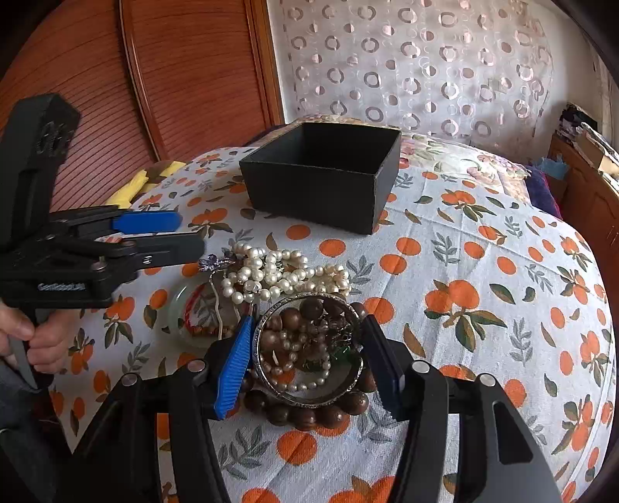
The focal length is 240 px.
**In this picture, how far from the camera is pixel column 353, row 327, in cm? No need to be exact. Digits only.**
12

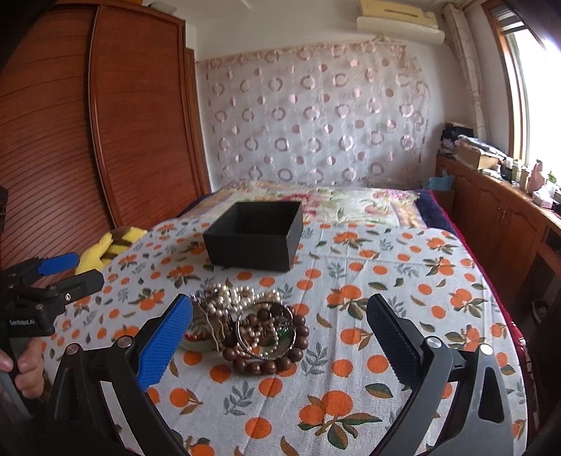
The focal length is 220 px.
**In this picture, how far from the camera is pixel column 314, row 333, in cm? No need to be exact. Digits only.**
20

